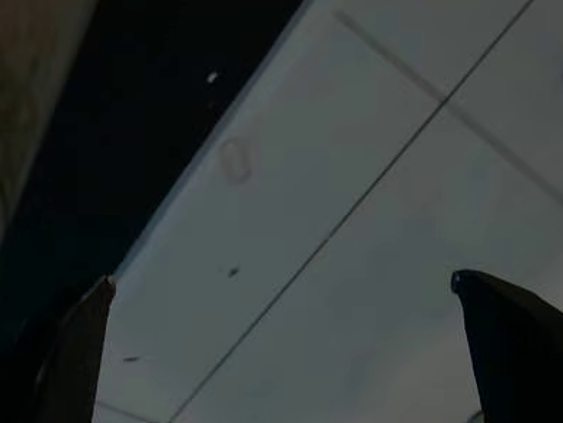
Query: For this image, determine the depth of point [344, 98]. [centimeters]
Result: I'd estimate 64.4 centimeters.
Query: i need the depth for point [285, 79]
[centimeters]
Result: Roughly 61.3 centimeters from the viewpoint.
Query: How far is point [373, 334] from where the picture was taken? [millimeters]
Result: It's roughly 807 millimeters from the lens.
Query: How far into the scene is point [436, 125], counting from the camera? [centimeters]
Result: Maybe 67.6 centimeters.
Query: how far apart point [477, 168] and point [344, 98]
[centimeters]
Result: Around 19.2 centimeters.
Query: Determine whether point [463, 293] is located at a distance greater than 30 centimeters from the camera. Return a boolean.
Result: false
